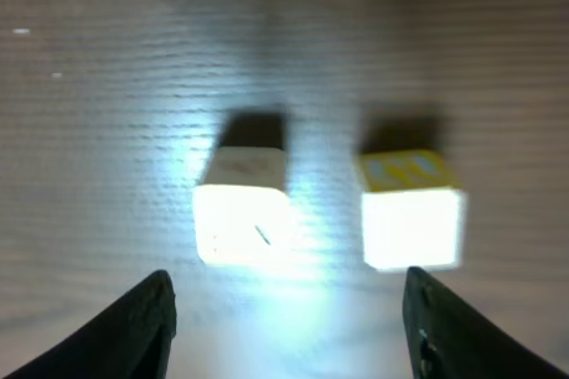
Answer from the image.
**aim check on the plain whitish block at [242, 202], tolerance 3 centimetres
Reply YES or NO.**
YES

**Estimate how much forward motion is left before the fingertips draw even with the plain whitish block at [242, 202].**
4.0 centimetres in the pointing direction.

